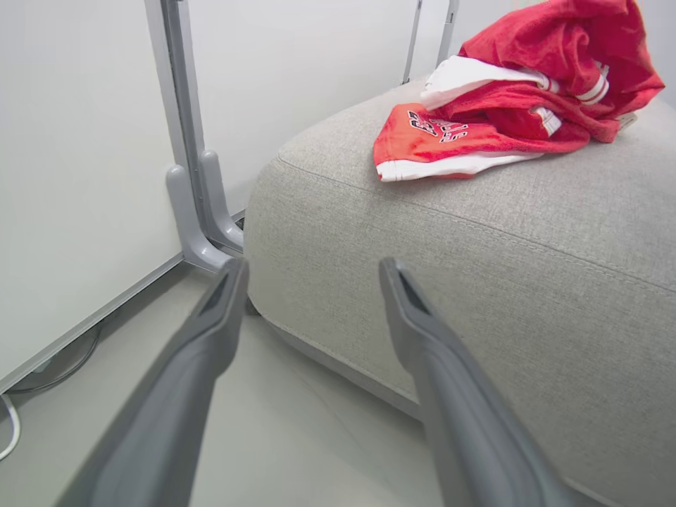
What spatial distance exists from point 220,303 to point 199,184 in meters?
0.592

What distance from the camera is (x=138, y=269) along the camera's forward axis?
0.546m

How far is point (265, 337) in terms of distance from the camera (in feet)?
1.941

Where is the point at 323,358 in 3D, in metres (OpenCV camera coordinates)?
(-0.020, 0.139, 0.461)

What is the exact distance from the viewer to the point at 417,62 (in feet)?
4.374

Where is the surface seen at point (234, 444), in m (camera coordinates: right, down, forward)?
(-0.138, 0.253, 0.452)

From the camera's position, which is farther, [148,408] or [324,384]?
[324,384]

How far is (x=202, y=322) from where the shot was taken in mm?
81

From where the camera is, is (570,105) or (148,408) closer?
(148,408)

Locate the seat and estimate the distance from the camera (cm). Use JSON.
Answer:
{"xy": [579, 281], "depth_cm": 25.7}

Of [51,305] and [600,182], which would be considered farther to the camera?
[51,305]

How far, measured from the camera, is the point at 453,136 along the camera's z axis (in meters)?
0.339

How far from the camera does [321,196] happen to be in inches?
13.55

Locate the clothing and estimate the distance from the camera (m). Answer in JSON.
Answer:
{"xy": [509, 91], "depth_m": 0.320}

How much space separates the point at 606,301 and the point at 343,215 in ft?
0.714

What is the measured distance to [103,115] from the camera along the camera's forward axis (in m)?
0.413

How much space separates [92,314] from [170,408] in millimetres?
551

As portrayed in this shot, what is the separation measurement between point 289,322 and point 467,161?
0.281 m

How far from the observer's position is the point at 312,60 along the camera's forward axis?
0.774 meters
